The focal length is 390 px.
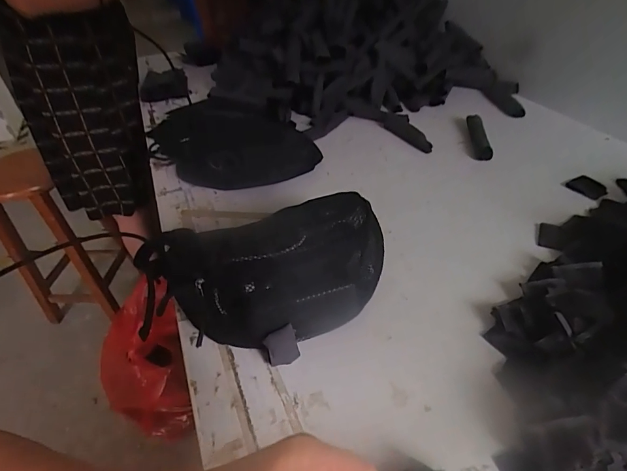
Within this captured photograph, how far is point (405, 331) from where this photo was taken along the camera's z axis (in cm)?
46.0

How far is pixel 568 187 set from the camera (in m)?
0.65

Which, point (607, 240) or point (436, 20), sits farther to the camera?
point (436, 20)

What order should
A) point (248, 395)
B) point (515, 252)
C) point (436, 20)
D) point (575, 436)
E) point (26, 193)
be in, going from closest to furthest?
1. point (575, 436)
2. point (248, 395)
3. point (515, 252)
4. point (436, 20)
5. point (26, 193)

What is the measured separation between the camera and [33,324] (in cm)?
162.6

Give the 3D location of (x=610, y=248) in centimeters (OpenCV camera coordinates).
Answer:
(38.2, 1.6, 49.9)

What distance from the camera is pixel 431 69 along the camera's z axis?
0.95 metres

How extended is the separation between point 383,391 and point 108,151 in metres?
1.05

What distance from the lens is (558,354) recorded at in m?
0.40

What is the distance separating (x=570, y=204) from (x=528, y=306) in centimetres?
26.3

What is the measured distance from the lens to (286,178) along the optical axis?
723 millimetres

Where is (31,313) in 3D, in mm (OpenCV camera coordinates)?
(-1185, 328, 1633)

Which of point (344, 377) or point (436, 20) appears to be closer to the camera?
point (344, 377)

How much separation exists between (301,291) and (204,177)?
0.41 m

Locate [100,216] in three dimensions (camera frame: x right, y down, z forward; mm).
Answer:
(-701, -64, 1281)

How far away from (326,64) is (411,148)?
1.011 feet

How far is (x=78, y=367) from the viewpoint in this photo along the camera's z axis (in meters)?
1.61

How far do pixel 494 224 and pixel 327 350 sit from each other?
334 mm

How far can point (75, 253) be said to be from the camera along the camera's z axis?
4.700 ft

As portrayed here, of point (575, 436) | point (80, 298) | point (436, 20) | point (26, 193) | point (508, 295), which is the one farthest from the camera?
point (80, 298)

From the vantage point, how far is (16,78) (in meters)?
1.03

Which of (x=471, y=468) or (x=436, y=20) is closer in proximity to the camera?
(x=471, y=468)

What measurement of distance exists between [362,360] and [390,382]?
38 millimetres
